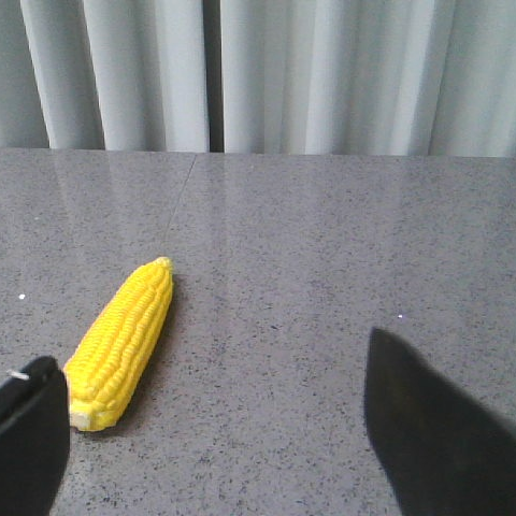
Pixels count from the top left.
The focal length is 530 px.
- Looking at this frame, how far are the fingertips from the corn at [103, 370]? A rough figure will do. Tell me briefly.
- About 243 millimeters.
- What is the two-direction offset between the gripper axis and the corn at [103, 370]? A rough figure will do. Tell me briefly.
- Move 73 millimeters to the left and 125 millimeters down.
